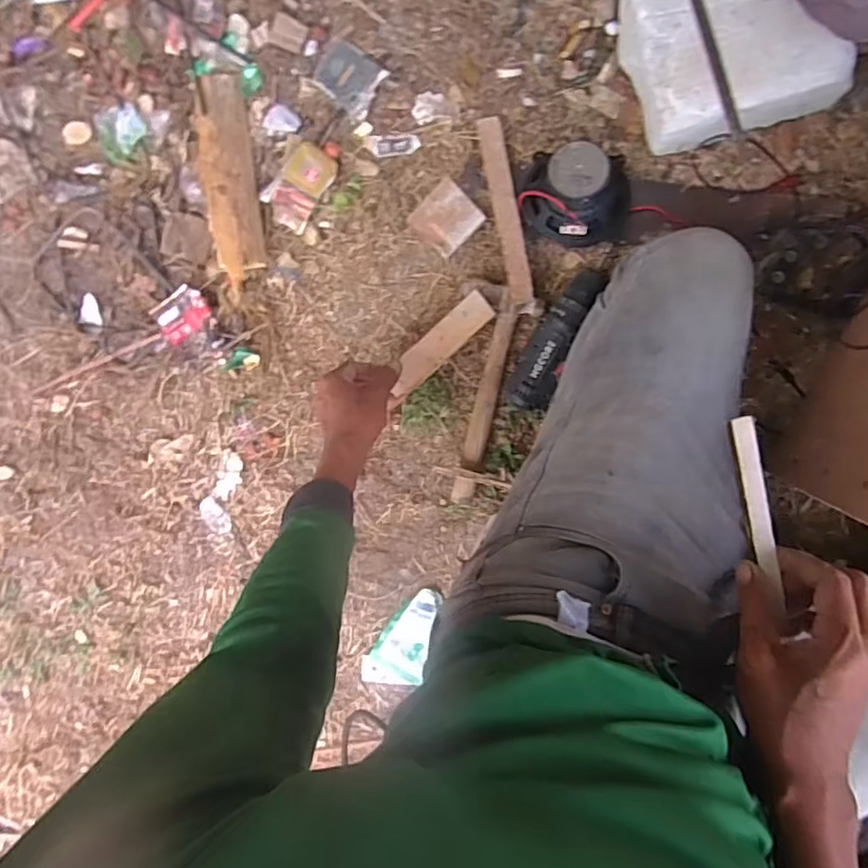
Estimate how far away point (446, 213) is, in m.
0.735
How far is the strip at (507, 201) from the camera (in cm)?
72.0
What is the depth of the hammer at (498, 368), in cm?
73.7
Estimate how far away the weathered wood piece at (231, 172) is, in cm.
77.7
